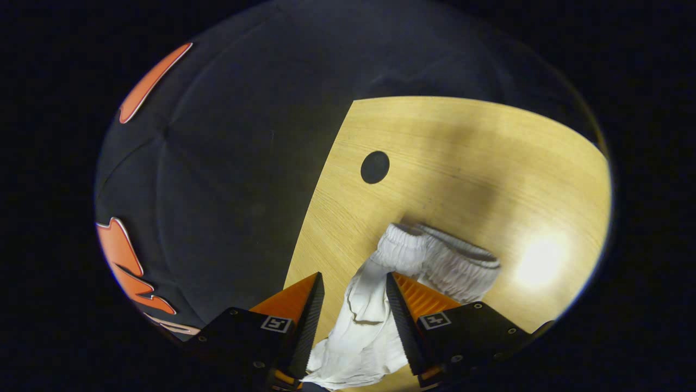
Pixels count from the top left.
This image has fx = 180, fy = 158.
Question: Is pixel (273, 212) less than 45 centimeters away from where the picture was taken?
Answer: Yes

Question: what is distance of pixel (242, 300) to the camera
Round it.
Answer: Around 34 centimeters.

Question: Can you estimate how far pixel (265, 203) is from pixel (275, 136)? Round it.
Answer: Best guess: 15 centimeters.

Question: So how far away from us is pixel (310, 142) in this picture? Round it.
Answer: Close to 33 centimeters.

